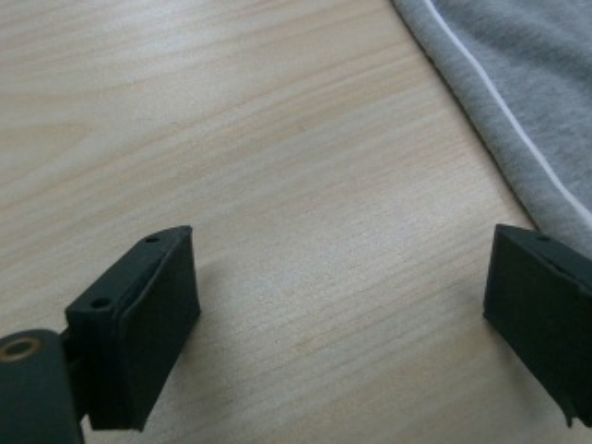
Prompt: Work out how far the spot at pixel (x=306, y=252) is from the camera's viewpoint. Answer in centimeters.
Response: 12.9 cm

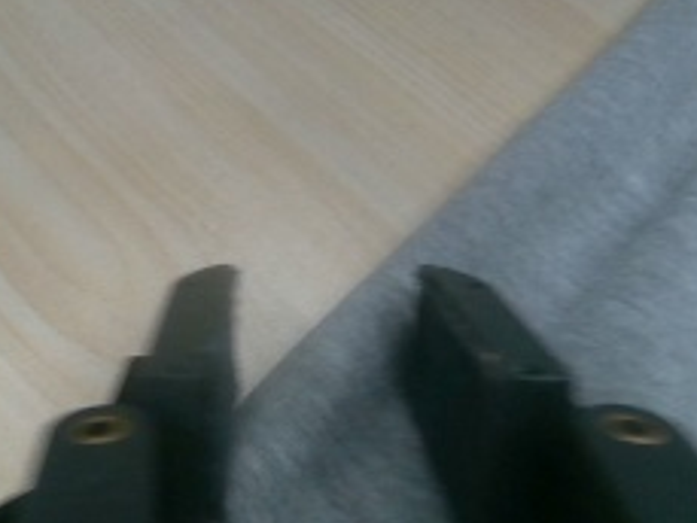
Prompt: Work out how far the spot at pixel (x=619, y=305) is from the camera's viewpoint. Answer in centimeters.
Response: 10.8 cm

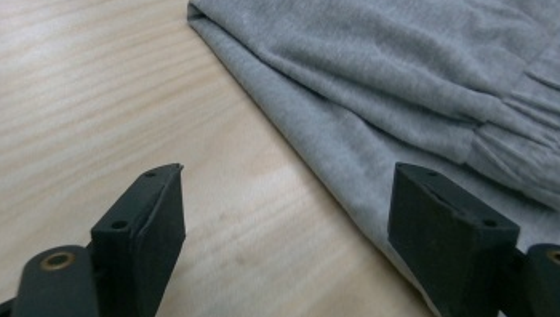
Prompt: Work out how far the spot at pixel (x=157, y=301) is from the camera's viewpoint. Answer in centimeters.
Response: 7.6 cm

